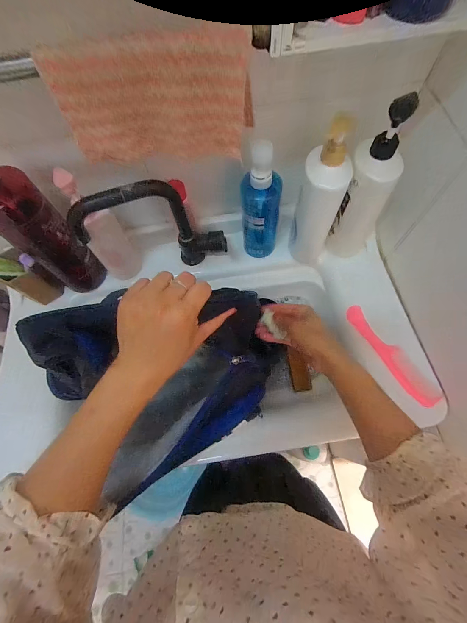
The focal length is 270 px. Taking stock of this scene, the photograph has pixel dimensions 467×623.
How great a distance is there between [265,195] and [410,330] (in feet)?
1.227

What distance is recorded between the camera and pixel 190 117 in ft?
1.048

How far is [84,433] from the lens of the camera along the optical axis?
0.774 ft

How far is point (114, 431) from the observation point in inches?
9.61

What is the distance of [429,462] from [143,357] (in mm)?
300

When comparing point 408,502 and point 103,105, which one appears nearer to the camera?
point 408,502

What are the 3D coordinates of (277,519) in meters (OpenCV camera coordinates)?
(0.059, 0.277, 0.362)

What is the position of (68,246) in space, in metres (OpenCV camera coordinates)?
(-0.296, -0.115, 0.485)

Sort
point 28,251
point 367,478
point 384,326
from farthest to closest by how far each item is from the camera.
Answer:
point 384,326, point 28,251, point 367,478

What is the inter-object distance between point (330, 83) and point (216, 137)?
18.4 centimetres

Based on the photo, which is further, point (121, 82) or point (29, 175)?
point (29, 175)

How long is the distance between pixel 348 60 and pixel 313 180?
0.143 meters

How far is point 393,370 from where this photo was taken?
0.491 metres

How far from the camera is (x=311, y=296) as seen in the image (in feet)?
1.993

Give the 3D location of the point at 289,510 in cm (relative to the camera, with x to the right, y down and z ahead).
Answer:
(8.2, 29.2, 39.8)

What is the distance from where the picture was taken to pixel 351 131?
15.80 inches

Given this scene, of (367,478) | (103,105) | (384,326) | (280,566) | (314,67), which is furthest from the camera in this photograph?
(384,326)

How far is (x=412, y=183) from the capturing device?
46.6 cm

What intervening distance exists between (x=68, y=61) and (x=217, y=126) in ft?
0.516

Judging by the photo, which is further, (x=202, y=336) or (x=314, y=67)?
(x=314, y=67)

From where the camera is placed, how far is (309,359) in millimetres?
371

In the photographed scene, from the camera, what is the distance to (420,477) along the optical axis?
268mm

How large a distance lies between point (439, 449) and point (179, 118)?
45.7 centimetres
